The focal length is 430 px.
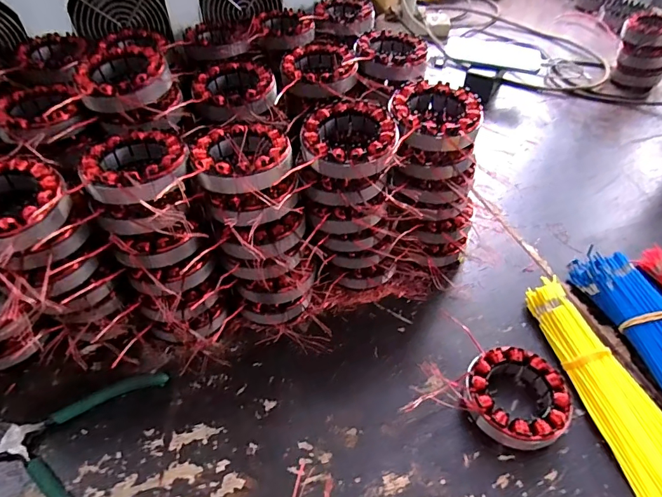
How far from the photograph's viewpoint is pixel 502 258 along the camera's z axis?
0.522 metres

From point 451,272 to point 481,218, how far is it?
107mm

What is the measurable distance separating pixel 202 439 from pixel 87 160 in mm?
259

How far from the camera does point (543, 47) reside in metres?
1.001

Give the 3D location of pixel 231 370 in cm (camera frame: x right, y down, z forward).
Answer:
(-9.9, 12.1, 42.5)

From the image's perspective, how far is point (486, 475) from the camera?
14.09 inches

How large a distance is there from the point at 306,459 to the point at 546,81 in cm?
85.9

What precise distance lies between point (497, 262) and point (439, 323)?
0.118 meters

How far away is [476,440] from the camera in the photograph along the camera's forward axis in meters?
0.377

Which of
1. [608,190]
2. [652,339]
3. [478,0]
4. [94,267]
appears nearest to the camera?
[94,267]

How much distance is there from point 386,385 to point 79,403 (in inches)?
11.41

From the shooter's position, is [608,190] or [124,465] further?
[608,190]

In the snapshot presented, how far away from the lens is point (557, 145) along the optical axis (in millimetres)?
703

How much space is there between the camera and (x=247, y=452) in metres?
0.371

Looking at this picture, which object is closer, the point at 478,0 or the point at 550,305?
the point at 550,305

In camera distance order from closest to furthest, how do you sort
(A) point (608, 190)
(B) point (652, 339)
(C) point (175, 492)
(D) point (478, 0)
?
(C) point (175, 492) < (B) point (652, 339) < (A) point (608, 190) < (D) point (478, 0)

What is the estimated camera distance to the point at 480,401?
371 mm

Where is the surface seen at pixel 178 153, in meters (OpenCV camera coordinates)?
(-0.129, -0.081, 0.362)

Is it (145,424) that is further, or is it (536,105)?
(536,105)

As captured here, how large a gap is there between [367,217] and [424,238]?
0.326 ft

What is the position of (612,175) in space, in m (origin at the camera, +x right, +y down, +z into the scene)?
(0.428, -0.111, 0.651)

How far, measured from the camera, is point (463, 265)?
1.697ft

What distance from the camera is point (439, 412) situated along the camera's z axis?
1.295 ft
